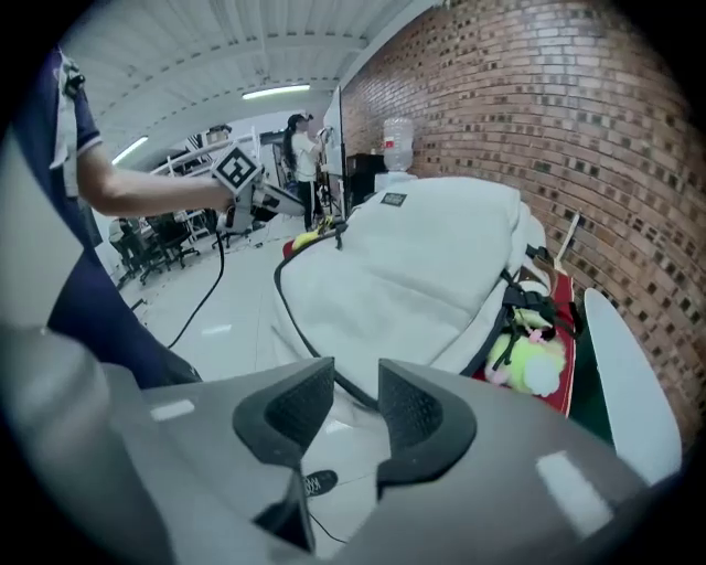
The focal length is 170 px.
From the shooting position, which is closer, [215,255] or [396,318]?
[396,318]

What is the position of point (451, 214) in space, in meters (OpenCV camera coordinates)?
(0.137, -0.093, 0.215)

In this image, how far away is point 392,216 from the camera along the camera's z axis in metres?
0.27

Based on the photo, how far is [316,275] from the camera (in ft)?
0.77

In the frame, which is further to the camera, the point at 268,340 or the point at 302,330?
the point at 268,340

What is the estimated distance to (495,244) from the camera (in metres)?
0.17

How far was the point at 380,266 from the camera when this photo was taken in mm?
215

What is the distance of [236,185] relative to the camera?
221 millimetres

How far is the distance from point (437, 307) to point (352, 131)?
10.696ft

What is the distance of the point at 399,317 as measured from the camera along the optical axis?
159 millimetres

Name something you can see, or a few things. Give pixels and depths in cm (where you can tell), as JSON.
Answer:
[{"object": "green-yellow plush", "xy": [530, 358]}, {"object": "white backpack", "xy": [409, 265], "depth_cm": 19.8}]

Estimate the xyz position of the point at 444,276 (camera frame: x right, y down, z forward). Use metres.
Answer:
(0.095, -0.002, 0.171)

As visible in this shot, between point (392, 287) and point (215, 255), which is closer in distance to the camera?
point (392, 287)

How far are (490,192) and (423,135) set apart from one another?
1.44 m

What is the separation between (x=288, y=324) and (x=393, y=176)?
1425 mm

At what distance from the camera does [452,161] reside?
3.197 ft

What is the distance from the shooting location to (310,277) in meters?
0.23
